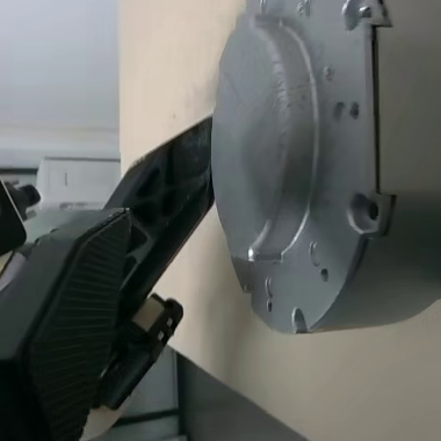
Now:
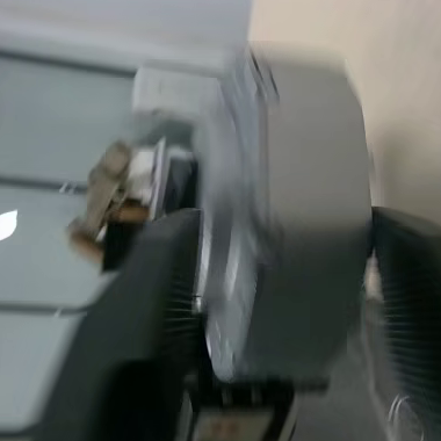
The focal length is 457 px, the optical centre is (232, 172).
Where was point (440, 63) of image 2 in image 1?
hidden
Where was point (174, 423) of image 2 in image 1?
on the gripper
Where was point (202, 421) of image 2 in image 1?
out of view
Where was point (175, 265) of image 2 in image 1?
on the gripper
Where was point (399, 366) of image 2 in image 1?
on the gripper
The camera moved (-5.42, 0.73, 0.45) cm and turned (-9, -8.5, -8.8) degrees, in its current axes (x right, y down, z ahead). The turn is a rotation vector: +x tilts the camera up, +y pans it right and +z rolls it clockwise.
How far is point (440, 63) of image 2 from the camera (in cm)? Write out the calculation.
Same point in image 1: hidden, so can't triangulate
Depth by eye ≈ 21.6 cm
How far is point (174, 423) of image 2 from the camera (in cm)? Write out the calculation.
Same point in image 1: it moves with the camera, so can't triangulate
Depth by eye ≈ 6.9 cm
